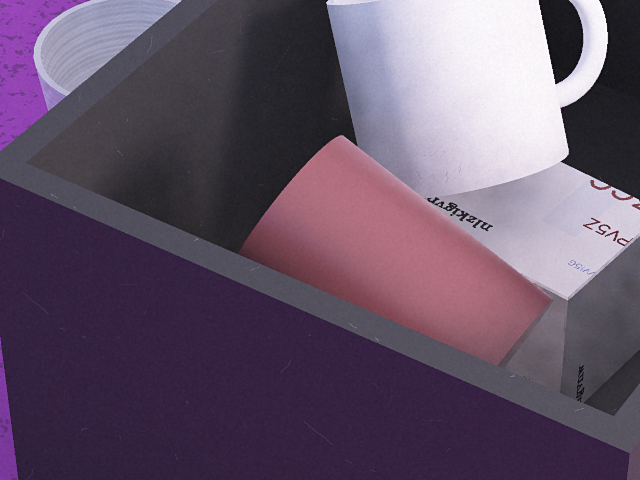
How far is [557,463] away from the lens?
75.2 centimetres

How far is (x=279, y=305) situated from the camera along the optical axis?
78.7 centimetres

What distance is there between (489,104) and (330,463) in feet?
0.551

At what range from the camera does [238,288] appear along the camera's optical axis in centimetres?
79.4

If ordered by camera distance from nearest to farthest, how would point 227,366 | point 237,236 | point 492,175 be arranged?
point 227,366 → point 492,175 → point 237,236

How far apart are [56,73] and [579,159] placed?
250mm

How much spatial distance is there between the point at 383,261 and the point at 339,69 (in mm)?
215

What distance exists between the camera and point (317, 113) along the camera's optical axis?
102.8 centimetres

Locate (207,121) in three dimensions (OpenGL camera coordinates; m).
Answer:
(-0.045, 0.048, -0.946)

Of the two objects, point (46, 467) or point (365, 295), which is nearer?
point (365, 295)

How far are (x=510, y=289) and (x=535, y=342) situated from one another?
0.116m

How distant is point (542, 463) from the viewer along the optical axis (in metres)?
0.757

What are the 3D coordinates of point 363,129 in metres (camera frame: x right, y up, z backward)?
(0.017, 0.044, -0.930)

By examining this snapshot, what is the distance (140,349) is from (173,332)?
2.2cm

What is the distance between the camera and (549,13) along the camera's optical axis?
114.5 cm

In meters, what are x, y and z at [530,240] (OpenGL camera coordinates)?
(0.085, 0.000, -0.952)

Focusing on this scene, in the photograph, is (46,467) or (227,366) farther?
(46,467)

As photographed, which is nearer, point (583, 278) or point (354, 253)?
point (354, 253)

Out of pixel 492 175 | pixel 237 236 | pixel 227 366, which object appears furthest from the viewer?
pixel 237 236

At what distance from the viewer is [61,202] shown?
824mm

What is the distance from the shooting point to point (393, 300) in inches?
32.72

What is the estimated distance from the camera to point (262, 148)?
0.995m

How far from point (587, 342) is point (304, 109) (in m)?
0.162
